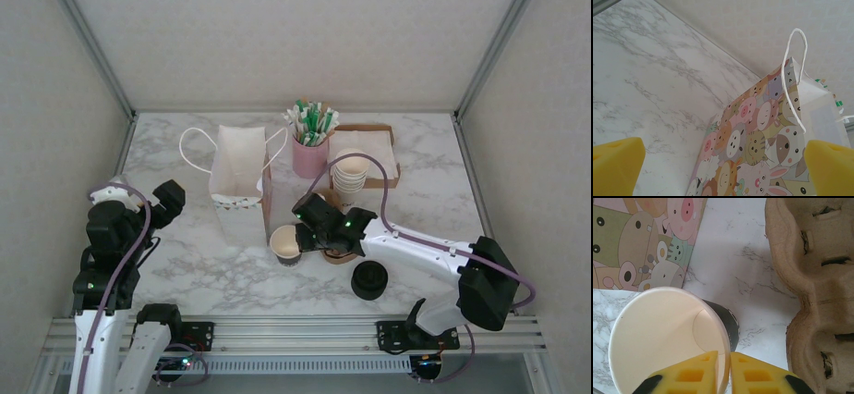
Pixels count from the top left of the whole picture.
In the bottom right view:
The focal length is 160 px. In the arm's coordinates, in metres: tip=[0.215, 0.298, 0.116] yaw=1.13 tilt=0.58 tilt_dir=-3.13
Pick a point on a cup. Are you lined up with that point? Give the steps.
Cup: at (670, 336)
Going straight down, the gripper lands at: (749, 331)
Offset right in the picture ≈ -0.070 m
Offset up in the picture ≈ 0.000 m
Picture right, in the arm's axes = (cos(yaw), sin(yaw)) = (cos(1.13), sin(1.13)) = (0.427, 0.904)
Picture up, in the arm's axes = (-sin(yaw), cos(yaw)) = (-0.904, 0.427)
Move = offset right × picture right + offset up × picture up = -0.070 × (0.427, 0.904) + 0.000 × (-0.904, 0.427) = (-0.030, -0.063) m
Goal = tip + move = (0.215, 0.298) + (-0.030, -0.063) = (0.185, 0.235) m
Length of the move = √((-0.030)² + (-0.063)²) = 0.070 m
Lined up (within 0.02 m)? 0.070 ≥ 0.02, so no
